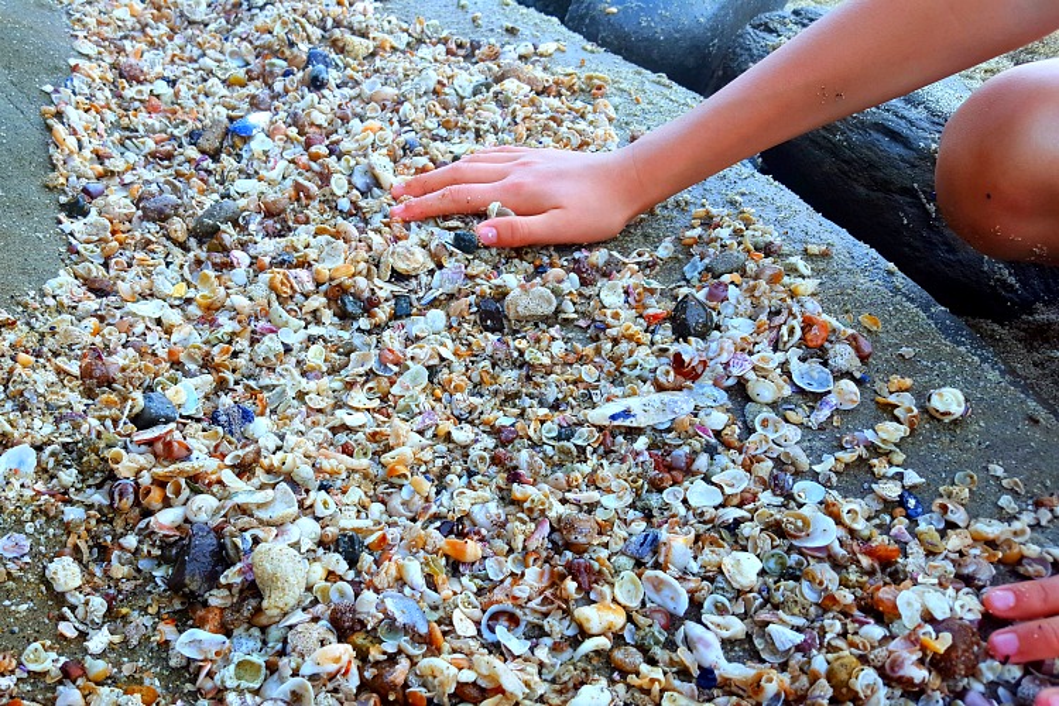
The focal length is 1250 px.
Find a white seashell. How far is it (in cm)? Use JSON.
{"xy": [641, 410], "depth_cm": 64.8}
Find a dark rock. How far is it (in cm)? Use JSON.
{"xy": [198, 562], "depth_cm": 57.0}
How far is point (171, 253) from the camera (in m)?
0.72
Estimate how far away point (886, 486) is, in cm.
61.7
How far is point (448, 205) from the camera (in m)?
0.75
